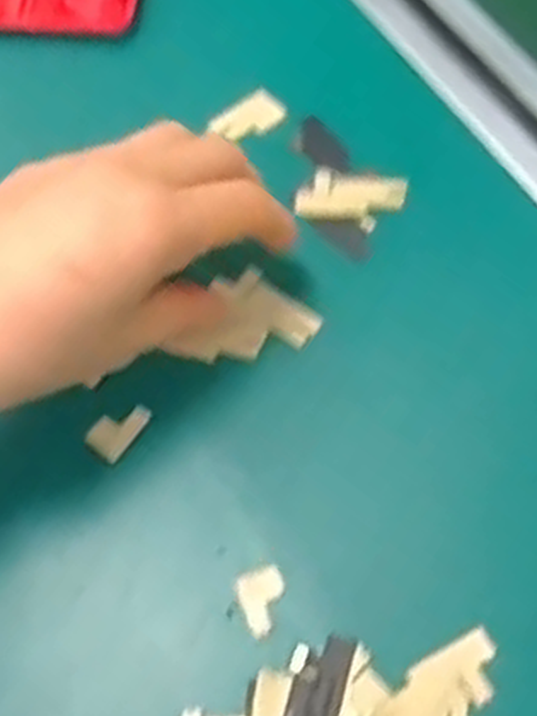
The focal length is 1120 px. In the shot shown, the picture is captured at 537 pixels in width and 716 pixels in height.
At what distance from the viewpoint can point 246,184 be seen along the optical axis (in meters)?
0.352

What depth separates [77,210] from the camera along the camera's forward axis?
32.0cm

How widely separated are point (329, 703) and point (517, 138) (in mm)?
218

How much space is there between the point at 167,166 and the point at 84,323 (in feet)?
0.184

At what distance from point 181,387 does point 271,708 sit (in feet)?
0.349

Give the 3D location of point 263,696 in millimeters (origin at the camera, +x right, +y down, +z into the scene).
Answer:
(-1, 96, 337)

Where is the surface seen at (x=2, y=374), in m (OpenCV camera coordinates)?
(-0.072, 0.004, 0.313)

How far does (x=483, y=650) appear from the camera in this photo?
0.343m

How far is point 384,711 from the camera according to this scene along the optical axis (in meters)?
0.335

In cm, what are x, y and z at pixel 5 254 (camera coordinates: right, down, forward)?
(-7.4, -2.9, 31.7)

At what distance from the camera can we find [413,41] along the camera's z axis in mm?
449

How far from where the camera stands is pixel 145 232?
0.317 meters

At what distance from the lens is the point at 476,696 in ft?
1.097

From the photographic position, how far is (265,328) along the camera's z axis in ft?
1.273

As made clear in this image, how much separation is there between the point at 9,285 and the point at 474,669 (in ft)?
0.574

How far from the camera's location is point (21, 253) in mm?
317
